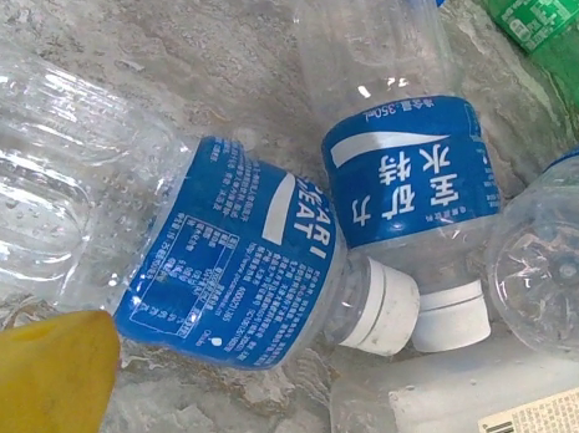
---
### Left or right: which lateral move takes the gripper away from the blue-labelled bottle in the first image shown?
Left.

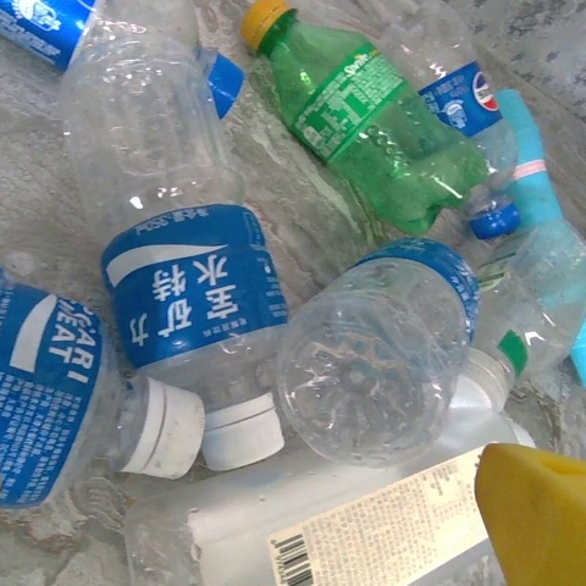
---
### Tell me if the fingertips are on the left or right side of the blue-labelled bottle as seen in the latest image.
Right.

